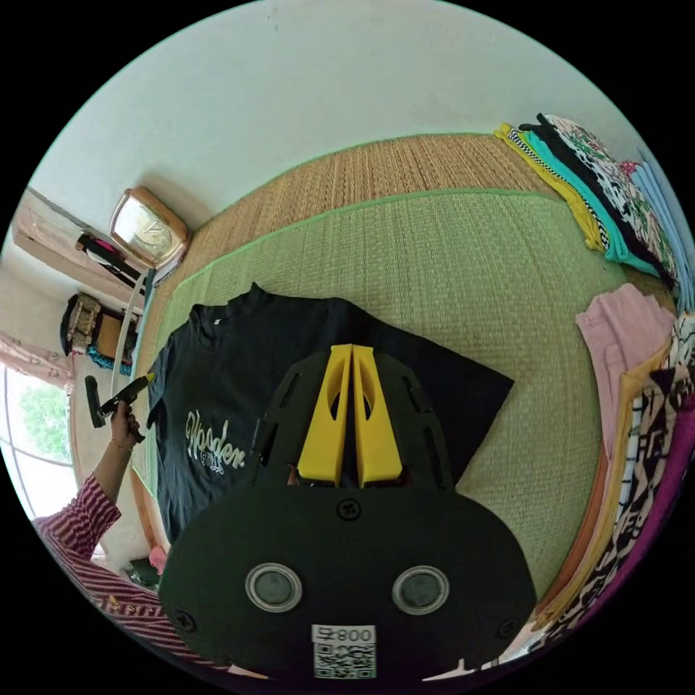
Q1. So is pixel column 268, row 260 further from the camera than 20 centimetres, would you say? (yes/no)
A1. Yes

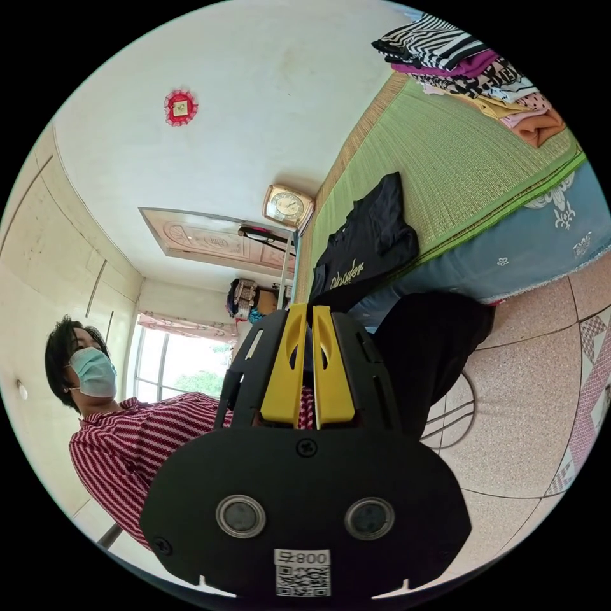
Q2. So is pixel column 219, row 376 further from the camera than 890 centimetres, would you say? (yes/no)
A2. No

